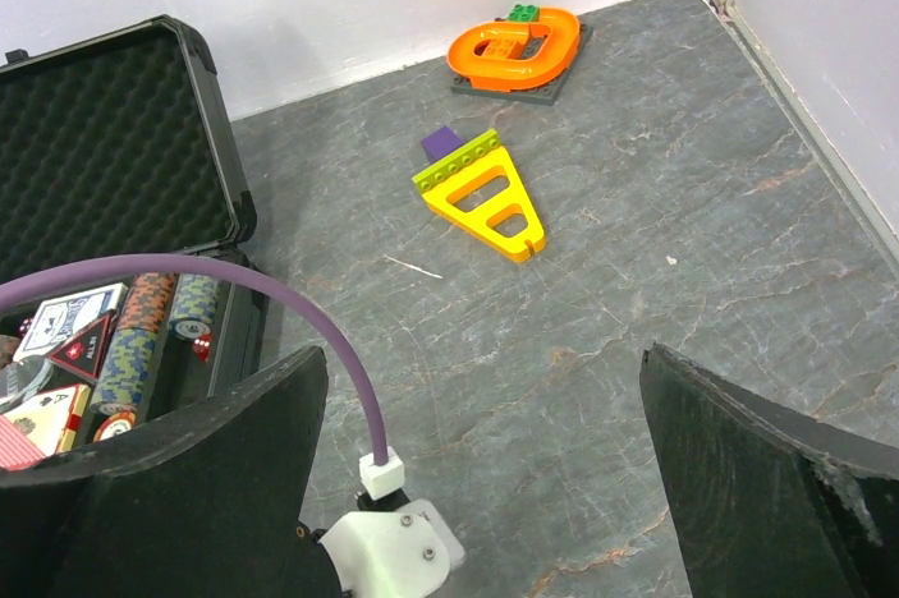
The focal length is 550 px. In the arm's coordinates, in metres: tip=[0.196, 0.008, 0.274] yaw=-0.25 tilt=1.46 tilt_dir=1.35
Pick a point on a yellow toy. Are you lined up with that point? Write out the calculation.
Yellow toy: pixel (481, 162)
Going straight down, the gripper lands at: (582, 526)
Offset right in the picture ≈ -0.067 m
Offset up in the picture ≈ 0.336 m
Picture right, in the arm's axes = (cos(yaw), sin(yaw)) = (cos(-0.25), sin(-0.25)) = (0.969, -0.247)
Picture up, in the arm's axes = (-sin(yaw), cos(yaw)) = (0.247, 0.969)
Move = offset right × picture right + offset up × picture up = -0.067 × (0.969, -0.247) + 0.336 × (0.247, 0.969) = (0.018, 0.342) m
Target = tip + move = (0.196, 0.008) + (0.018, 0.342) = (0.214, 0.350) m
Length of the move = √(0.018² + 0.342²) = 0.342 m
Lined up (within 0.02 m)? 0.342 ≥ 0.02, so no
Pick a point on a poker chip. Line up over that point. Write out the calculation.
Poker chip: pixel (191, 317)
Going straight down, the gripper lands at: (582, 526)
Offset right in the picture ≈ -0.307 m
Offset up in the picture ≈ 0.166 m
Picture right, in the arm's axes = (cos(yaw), sin(yaw)) = (cos(-0.25), sin(-0.25)) = (0.969, -0.247)
Picture up, in the arm's axes = (-sin(yaw), cos(yaw)) = (0.247, 0.969)
Move = offset right × picture right + offset up × picture up = -0.307 × (0.969, -0.247) + 0.166 × (0.247, 0.969) = (-0.256, 0.237) m
Target = tip + move = (0.196, 0.008) + (-0.256, 0.237) = (-0.060, 0.245) m
Length of the move = √((-0.256)² + 0.237²) = 0.349 m
Lined up before moving (within 0.02 m)? 0.349 ≥ 0.02, so no
